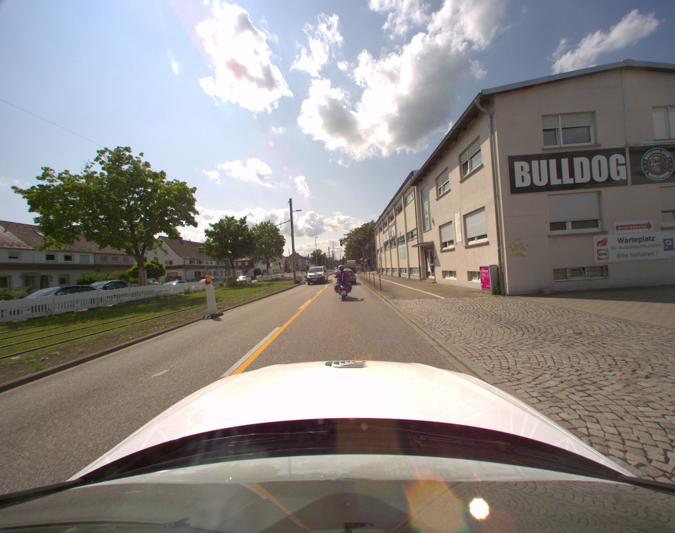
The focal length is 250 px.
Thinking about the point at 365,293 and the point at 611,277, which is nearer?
the point at 611,277

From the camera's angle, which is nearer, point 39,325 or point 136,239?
point 39,325

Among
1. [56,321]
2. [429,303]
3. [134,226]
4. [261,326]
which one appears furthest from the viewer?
[134,226]

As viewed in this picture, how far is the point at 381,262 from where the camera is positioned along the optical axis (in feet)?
134

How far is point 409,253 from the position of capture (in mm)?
23293

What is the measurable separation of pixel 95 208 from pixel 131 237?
2.95m

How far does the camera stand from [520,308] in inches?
276

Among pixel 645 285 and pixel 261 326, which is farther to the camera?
pixel 645 285

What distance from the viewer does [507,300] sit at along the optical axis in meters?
8.23

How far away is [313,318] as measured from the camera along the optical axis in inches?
295

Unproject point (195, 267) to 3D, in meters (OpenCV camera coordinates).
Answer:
(-32.61, 0.47, 56.31)

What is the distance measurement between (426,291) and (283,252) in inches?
1813

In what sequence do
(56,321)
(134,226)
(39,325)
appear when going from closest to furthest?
(39,325)
(56,321)
(134,226)

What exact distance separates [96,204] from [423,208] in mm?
21583

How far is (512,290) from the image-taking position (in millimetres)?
9310

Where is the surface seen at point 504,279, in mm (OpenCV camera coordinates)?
(6106, 521, 9487)

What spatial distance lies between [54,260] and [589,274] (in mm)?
47495

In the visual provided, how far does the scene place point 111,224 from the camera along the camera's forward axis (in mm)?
16789

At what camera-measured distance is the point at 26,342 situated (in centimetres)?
720

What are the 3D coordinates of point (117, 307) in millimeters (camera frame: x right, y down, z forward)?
(-13600, 2519, 15277)

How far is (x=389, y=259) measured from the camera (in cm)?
3360

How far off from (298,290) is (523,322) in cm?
1739

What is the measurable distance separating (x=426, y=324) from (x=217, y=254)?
1360 inches
